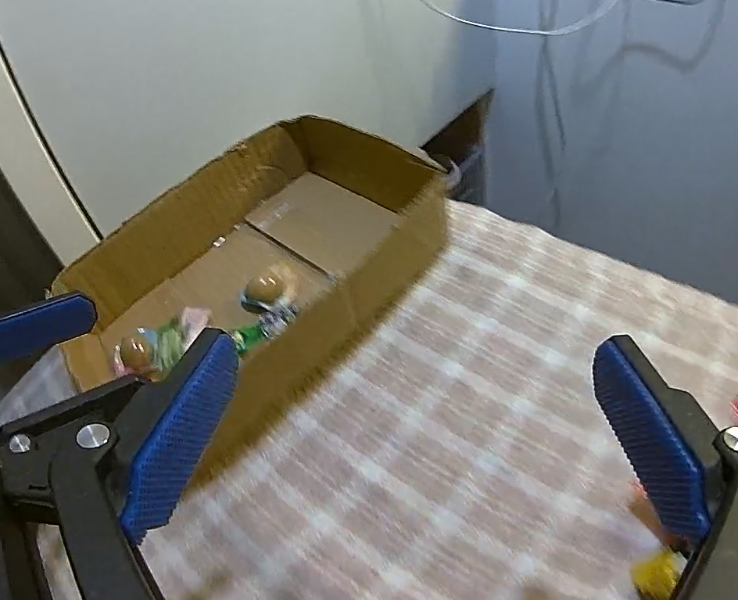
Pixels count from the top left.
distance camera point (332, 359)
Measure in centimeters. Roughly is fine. The depth is 30 cm.
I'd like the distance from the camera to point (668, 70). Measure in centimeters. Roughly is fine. I'd say 50 cm.
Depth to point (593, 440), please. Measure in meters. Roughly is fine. About 0.23 m.
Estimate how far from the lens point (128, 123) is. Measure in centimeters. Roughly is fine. Approximately 33 cm.
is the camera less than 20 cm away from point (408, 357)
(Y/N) N
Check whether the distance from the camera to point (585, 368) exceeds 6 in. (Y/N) Y
